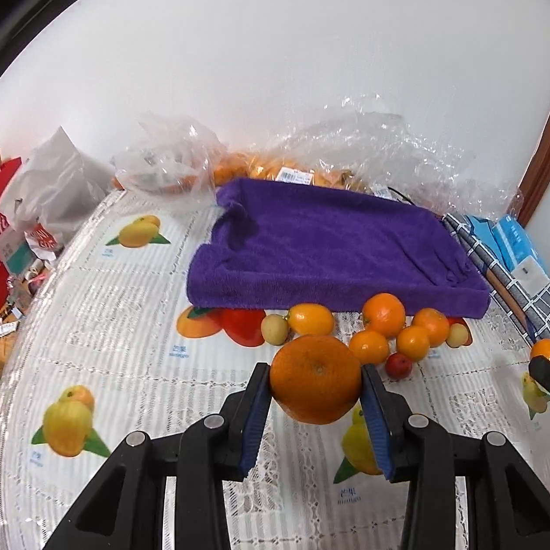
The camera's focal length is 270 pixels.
Query: Is the large orange at (316, 379) over 6 cm across?
a. No
b. Yes
Result: a
Query: Would you say the towel at (333, 257) is closer to the viewer than the large orange at (316, 379), or farther from the viewer?
a. closer
b. farther
Result: b
Query: Image-space vertical direction needed to move the large orange at (316, 379) onto the towel at (333, 257): up or down?
a. up
b. down
Result: a
